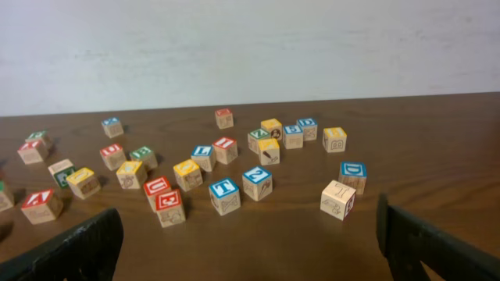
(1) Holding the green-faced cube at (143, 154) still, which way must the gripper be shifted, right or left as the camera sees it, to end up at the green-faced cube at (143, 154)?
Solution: left
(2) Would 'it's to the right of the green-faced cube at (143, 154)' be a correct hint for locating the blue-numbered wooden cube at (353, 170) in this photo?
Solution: yes
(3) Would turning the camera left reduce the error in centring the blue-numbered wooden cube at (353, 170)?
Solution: no
